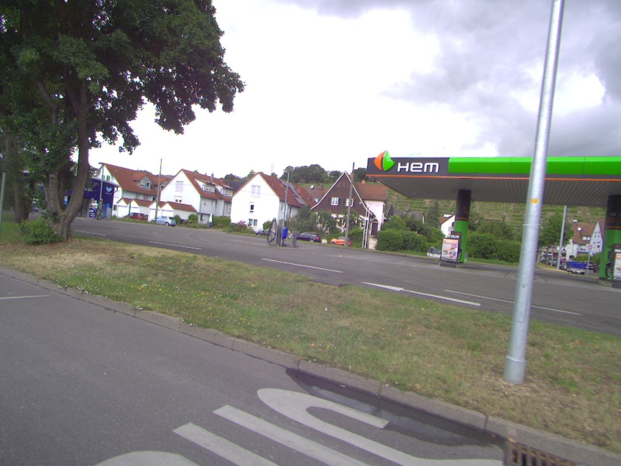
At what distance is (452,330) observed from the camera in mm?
5925

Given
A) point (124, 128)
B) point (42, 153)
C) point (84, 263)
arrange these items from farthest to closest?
point (124, 128) → point (42, 153) → point (84, 263)

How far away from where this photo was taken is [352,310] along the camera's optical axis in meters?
6.75

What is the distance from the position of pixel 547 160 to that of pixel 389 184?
2062 centimetres

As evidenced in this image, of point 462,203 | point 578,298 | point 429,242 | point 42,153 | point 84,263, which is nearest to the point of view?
point 84,263

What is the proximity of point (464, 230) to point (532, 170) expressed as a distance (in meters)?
20.5

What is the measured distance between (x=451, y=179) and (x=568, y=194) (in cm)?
683

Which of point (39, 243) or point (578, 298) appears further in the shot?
point (578, 298)

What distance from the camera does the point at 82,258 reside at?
377 inches

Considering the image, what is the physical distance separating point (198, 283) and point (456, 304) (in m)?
5.48

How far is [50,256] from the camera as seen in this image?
9.77 m

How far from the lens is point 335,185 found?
5942 centimetres

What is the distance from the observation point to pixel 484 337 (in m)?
5.74

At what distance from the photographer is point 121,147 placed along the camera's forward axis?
1430cm

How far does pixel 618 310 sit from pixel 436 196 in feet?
61.1

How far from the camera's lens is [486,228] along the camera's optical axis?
61.7m

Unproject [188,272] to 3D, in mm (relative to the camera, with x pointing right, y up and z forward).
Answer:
(-2805, -871, 8663)

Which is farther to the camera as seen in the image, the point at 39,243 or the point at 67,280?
the point at 39,243

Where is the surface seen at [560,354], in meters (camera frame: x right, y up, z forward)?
(3.41, -1.60, 5.28)

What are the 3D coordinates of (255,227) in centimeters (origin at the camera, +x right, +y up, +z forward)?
(-919, 79, 6404)

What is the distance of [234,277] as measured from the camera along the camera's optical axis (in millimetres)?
8578

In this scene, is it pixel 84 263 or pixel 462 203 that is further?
pixel 462 203

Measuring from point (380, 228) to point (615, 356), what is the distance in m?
56.3
